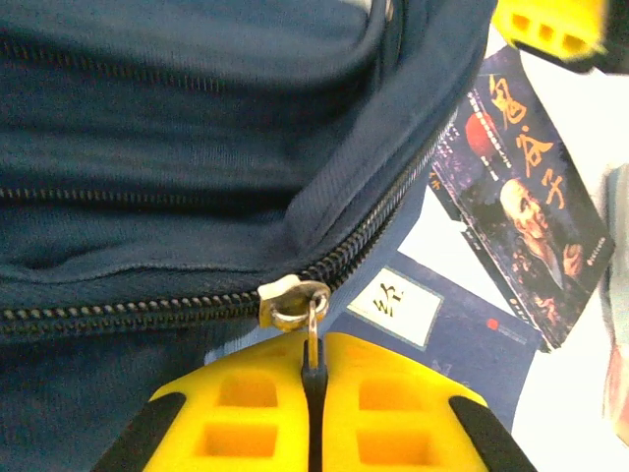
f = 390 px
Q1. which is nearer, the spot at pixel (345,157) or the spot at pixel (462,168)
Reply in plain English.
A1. The closer one is the spot at pixel (345,157).

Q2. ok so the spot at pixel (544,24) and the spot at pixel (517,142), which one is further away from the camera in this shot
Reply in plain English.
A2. The spot at pixel (517,142).

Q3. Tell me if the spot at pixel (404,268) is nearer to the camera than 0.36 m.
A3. Yes

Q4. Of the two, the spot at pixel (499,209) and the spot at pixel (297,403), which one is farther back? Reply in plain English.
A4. The spot at pixel (499,209) is deeper.

